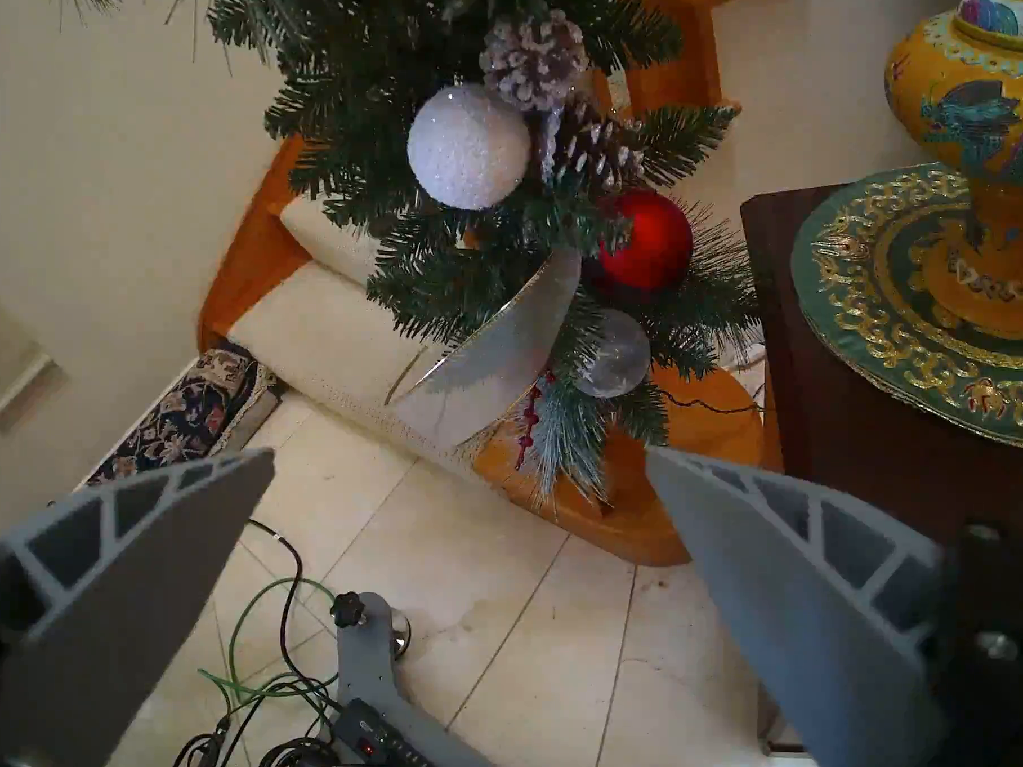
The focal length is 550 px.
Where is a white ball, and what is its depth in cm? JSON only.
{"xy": [467, 136], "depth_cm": 27.8}
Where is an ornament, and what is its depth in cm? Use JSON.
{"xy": [617, 369], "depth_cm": 46.4}
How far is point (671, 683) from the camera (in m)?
0.747
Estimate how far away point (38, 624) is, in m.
0.052
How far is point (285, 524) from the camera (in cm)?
125.5
